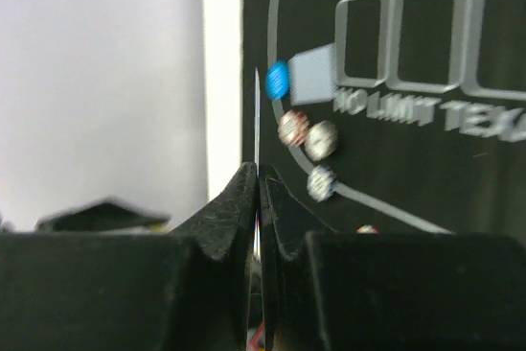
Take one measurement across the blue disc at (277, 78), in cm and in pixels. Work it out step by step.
Actual size ≈ 5.3 cm
Edge pixels: (277, 61), (277, 99)
Apparent size = 99 - 61 = 38 px
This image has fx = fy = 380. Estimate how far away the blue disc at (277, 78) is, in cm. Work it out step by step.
Distance from the camera = focal length × actual size / apparent size = 380 × 5.3 / 38 = 53.0 cm
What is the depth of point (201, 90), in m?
0.86
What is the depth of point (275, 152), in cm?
57.6
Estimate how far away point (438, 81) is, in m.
0.32
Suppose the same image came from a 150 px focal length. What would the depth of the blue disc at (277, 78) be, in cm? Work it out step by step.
Distance from the camera = focal length × actual size / apparent size = 150 × 5.3 / 38 = 20.9 cm
